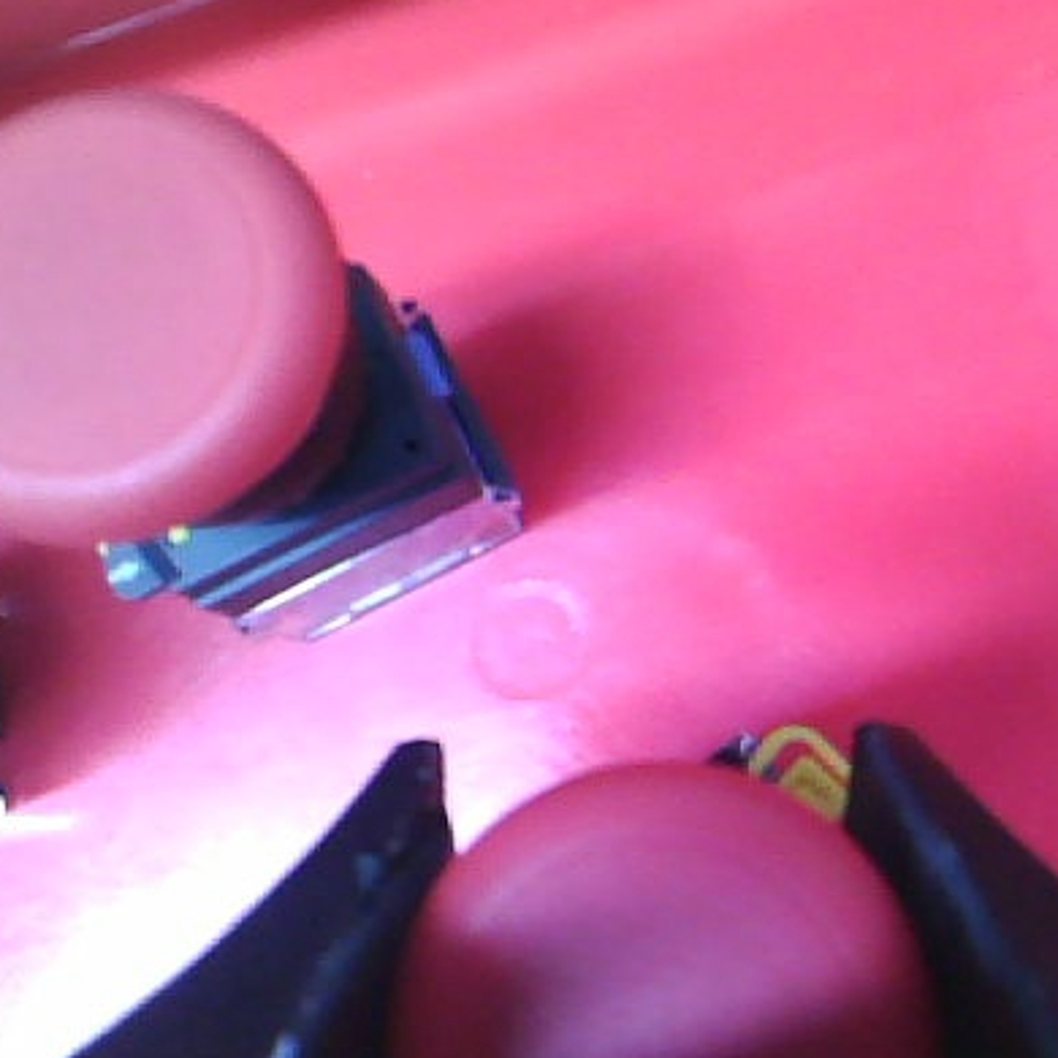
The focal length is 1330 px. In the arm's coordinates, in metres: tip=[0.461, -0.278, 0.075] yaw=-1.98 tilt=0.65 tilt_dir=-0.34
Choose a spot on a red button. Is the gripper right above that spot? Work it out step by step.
Red button: at (115, 302)
Where the gripper would land: (679, 840)
Gap right in the image ~ -0.043 m
Gap up in the image ~ 0.041 m
Image right, in the arm's axes = (cos(yaw), sin(yaw)) = (cos(-1.98), sin(-1.98)) = (-0.398, -0.917)
Image up, in the arm's axes = (-sin(yaw), cos(yaw)) = (0.917, -0.398)
Move = gap right * image right + gap up * image up = -0.043 * (-0.398, -0.917) + 0.041 * (0.917, -0.398) = (0.055, 0.023) m
New position = tip + move = (0.461, -0.278) + (0.055, 0.023) = (0.516, -0.255) m
Length of the move = sqrt(0.055**2 + 0.023**2) = 0.060 m
Lined up (within 0.02 m)? 0.060 >= 0.02, so no
